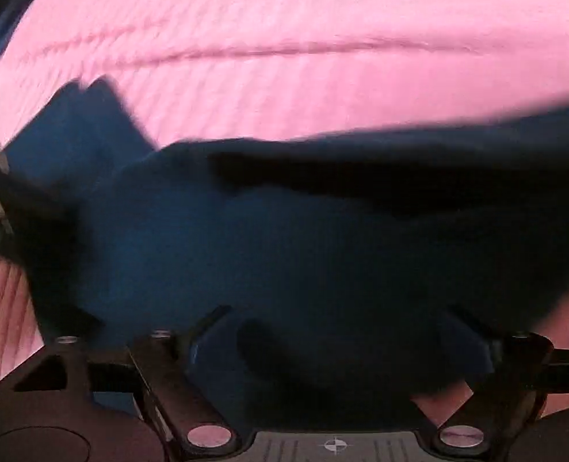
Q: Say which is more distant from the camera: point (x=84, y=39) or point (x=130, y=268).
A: point (x=84, y=39)
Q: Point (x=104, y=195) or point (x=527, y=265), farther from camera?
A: point (x=104, y=195)
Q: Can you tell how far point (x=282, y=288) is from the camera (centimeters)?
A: 16.9
